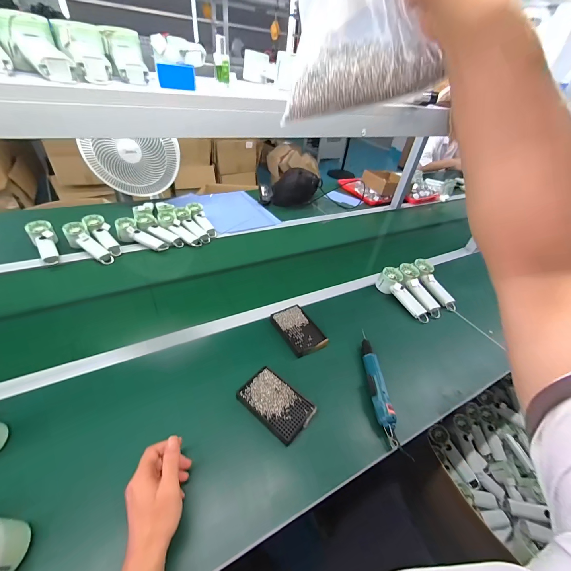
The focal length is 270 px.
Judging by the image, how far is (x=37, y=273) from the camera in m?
0.80

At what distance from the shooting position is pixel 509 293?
276mm

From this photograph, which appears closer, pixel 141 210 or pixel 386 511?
pixel 386 511

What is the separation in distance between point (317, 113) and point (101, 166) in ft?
3.57

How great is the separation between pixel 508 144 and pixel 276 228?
39.38 inches

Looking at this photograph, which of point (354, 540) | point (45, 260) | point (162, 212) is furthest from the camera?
point (162, 212)

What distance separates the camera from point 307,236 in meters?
1.28

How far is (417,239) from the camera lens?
3.815 feet

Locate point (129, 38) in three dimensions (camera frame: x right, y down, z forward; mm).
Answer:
(-265, -419, 451)

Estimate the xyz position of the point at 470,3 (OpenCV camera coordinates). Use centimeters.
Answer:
(13.5, -20.7, 19.7)

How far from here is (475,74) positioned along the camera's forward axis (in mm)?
228

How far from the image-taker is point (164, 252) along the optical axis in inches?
37.24

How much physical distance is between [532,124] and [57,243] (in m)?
1.17

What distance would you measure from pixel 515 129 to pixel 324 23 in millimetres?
225

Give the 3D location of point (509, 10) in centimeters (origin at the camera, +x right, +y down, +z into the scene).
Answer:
(16.1, -19.7, 19.3)

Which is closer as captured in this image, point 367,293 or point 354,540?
point 354,540

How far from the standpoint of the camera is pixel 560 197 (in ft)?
0.71

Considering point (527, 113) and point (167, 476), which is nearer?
point (527, 113)

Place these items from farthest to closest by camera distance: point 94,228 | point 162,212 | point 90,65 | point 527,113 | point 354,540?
point 162,212 → point 94,228 → point 354,540 → point 90,65 → point 527,113

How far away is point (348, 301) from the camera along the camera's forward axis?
0.88 m

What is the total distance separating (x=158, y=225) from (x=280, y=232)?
506mm

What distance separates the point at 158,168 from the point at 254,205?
0.43 m

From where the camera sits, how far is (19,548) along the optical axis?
0.34m
